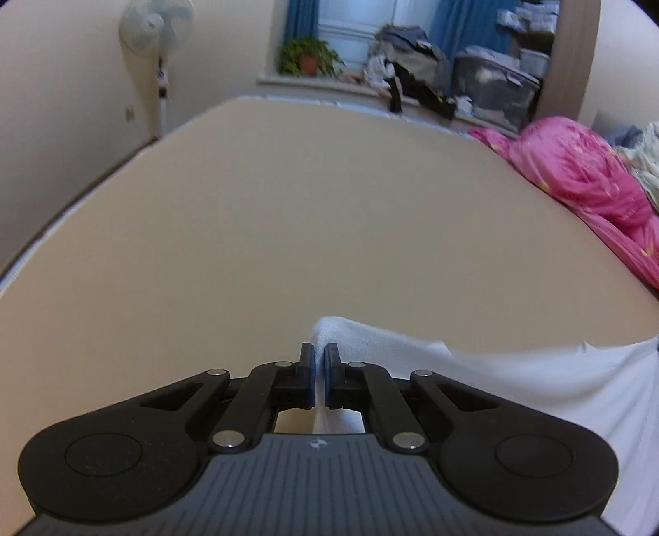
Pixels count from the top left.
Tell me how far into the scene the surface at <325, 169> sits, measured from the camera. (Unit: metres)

About 0.597 m from the camera.

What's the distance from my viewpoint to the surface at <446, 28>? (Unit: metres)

Somewhere near 1.714 m.

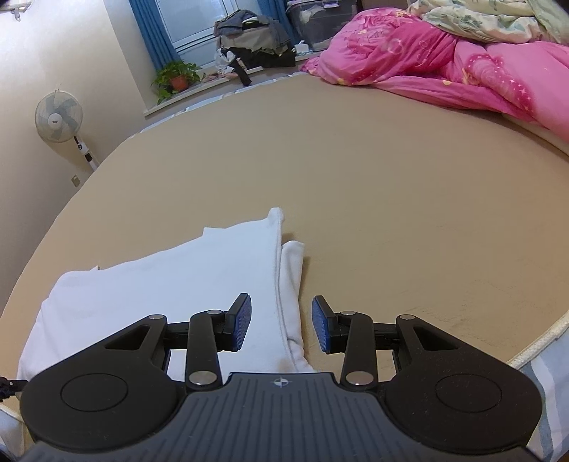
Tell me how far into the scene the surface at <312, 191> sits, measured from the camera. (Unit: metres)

About 0.427 m from the camera.

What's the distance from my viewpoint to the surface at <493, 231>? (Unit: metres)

Somewhere near 0.271 m.

